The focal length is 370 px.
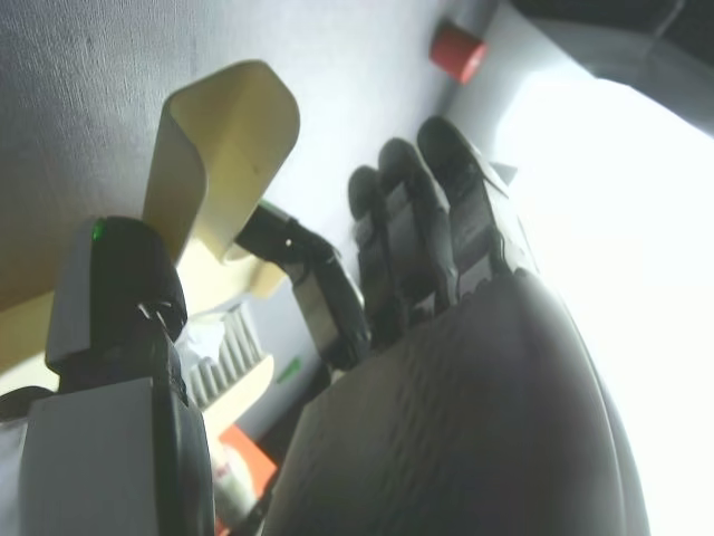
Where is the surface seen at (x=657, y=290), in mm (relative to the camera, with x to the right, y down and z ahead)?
(292, 6, 386)

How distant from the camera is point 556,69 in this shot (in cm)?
28.8

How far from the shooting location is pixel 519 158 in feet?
1.16

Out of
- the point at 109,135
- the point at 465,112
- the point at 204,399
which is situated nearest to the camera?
the point at 109,135

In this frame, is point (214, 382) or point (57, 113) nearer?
point (57, 113)

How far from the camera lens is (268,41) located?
14.9 cm

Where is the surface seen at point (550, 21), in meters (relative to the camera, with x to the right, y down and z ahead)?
(0.150, -0.234, 0.323)

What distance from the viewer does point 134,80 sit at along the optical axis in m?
0.12

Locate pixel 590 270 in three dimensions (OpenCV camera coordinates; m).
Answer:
(0.230, -0.016, 0.404)

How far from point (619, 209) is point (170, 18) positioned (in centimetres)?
37.4

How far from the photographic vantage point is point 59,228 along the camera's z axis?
12.7 cm

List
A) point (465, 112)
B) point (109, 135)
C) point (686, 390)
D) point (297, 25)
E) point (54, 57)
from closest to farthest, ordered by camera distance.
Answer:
1. point (54, 57)
2. point (109, 135)
3. point (297, 25)
4. point (465, 112)
5. point (686, 390)

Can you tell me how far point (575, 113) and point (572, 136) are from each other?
0.068ft

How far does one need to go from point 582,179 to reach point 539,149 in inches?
1.97

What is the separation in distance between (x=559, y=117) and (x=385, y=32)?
18.4cm

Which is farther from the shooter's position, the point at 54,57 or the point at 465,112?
the point at 465,112

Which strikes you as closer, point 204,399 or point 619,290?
point 204,399

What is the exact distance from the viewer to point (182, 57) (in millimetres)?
124

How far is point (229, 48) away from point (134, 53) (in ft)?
0.12

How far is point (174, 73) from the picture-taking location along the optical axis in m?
0.13

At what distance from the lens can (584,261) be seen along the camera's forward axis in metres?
0.40

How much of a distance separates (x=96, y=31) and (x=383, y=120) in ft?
0.66

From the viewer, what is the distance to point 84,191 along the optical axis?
0.13 m
